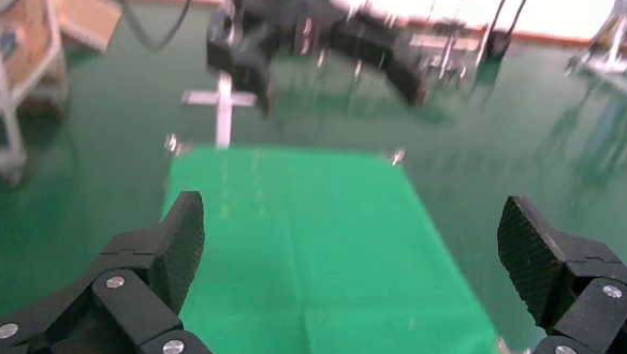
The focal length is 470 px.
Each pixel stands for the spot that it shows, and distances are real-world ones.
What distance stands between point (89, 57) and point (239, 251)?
252.2 cm

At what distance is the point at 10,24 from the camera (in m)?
1.773

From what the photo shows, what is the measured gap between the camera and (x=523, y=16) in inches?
140.37

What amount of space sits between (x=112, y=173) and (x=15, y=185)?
354 millimetres

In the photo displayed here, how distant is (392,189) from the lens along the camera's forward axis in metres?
0.992

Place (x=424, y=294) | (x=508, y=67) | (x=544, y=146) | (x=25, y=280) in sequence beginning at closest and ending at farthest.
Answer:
(x=424, y=294) < (x=25, y=280) < (x=544, y=146) < (x=508, y=67)

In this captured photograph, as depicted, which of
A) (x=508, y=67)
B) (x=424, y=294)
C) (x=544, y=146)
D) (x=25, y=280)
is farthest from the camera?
(x=508, y=67)

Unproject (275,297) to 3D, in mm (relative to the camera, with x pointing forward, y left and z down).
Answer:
(764, 62, 197)

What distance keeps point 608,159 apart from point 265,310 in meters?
2.114

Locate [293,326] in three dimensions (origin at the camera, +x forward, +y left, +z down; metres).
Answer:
(0.716, 0.030, 0.230)

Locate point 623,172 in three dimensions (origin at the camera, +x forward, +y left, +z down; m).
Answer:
(2.122, -1.438, -0.022)

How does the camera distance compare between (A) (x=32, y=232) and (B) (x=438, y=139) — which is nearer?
(A) (x=32, y=232)

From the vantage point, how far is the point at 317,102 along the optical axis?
2.650m

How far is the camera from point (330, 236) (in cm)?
88.2

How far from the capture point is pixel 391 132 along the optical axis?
7.805ft

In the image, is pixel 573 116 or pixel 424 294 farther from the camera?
pixel 573 116

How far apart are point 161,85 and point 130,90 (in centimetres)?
16.4

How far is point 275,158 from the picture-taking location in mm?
1102

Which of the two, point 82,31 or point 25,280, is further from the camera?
point 82,31

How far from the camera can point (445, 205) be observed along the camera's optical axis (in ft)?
6.245

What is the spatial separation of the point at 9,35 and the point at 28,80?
174 millimetres

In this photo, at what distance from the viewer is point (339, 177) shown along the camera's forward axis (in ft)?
3.399
